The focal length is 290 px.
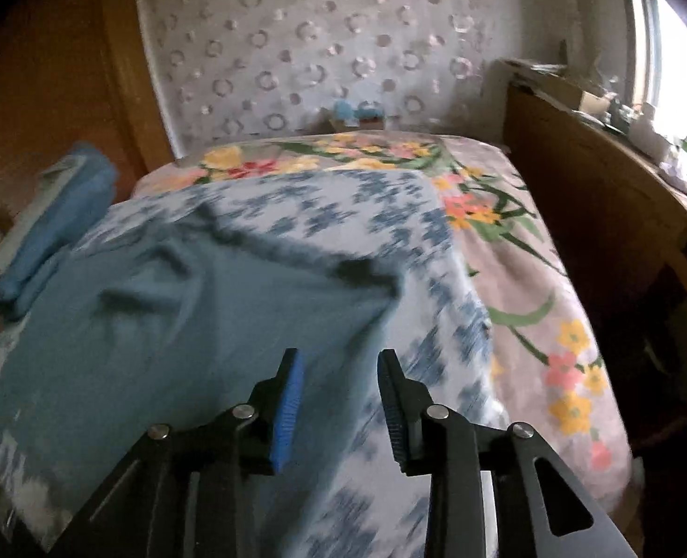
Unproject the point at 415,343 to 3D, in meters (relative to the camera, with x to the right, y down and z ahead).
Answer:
(0.043, 0.038, 0.166)

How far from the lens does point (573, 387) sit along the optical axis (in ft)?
0.921

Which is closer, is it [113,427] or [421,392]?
[421,392]

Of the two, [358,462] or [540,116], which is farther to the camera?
[540,116]

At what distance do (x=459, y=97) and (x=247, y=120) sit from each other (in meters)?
1.359

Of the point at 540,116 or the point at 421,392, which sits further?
the point at 540,116

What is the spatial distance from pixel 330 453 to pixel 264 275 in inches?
5.17

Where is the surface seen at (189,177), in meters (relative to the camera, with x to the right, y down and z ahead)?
(-0.562, -0.375, 0.907)

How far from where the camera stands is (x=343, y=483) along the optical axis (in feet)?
0.368

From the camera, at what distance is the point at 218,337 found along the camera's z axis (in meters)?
0.172

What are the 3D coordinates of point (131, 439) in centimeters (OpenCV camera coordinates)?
(-12.8, 9.6, 11.9)

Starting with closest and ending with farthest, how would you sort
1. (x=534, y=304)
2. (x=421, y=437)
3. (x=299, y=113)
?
(x=421, y=437) → (x=534, y=304) → (x=299, y=113)

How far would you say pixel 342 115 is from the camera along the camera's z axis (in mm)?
1526

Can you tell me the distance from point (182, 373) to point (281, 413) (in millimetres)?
113

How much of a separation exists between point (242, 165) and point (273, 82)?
99.0 cm

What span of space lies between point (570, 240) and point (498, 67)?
1107 millimetres

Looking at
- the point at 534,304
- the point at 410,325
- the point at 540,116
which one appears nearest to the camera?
the point at 410,325

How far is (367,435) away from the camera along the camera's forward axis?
129 millimetres

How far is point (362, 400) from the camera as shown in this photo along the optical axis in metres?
0.141

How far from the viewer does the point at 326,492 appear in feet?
0.358

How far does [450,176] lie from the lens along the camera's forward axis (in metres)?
0.733

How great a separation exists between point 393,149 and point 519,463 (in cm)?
100.2

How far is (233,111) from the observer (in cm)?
160.6
